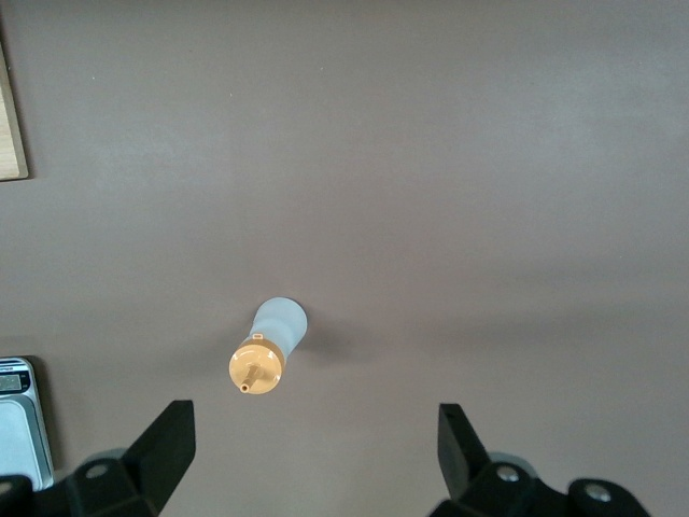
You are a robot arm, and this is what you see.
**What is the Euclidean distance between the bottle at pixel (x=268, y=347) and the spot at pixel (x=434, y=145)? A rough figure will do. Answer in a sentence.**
I get 13 inches.

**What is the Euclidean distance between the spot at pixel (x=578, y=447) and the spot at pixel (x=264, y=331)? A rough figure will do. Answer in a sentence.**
I get 19 inches.

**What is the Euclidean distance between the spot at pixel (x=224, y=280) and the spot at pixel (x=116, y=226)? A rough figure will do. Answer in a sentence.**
I get 6 inches.

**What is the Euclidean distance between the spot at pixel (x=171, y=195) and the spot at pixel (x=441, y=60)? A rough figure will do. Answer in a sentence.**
I get 15 inches.

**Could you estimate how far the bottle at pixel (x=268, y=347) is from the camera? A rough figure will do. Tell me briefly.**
Roughly 16 inches.

